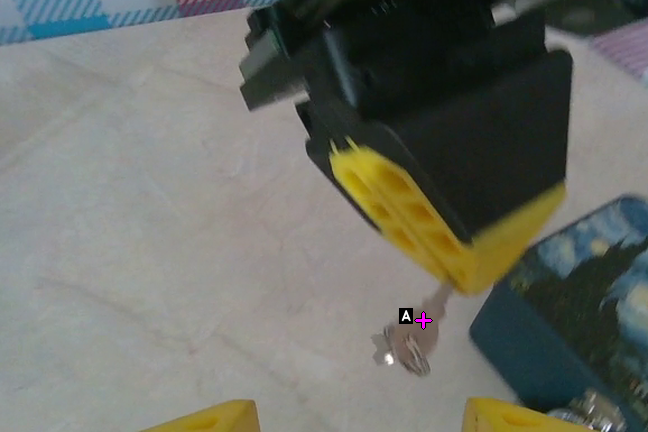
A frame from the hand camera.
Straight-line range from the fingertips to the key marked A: forty-eight millimetres.
